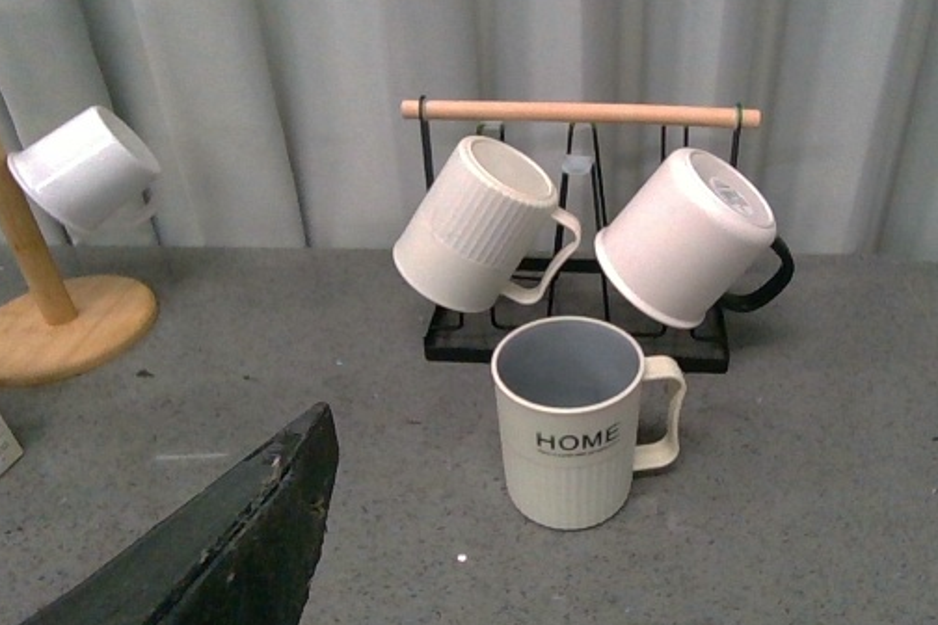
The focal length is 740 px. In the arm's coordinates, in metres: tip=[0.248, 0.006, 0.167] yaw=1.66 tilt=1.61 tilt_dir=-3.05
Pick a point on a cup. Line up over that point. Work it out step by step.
Cup: at (572, 376)
Spot straight below the gripper: below the picture
Error right in the picture ≈ -0.013 m
Error up in the picture ≈ 0.294 m
Picture right, in the arm's axes = (cos(yaw), sin(yaw)) = (cos(1.66), sin(1.66)) = (-0.089, 0.996)
Picture up, in the arm's axes = (-sin(yaw), cos(yaw)) = (-0.996, -0.089)
Move = error right × picture right + error up × picture up = -0.013 × (-0.089, 0.996) + 0.294 × (-0.996, -0.089) = (-0.292, -0.039) m
Target = tip + move = (0.248, 0.006) + (-0.292, -0.039) = (-0.044, -0.033) m
Length of the move = √((-0.292)² + (-0.039)²) = 0.295 m
Lined up before the move (within 0.02 m)? 0.295 ≥ 0.02, so no
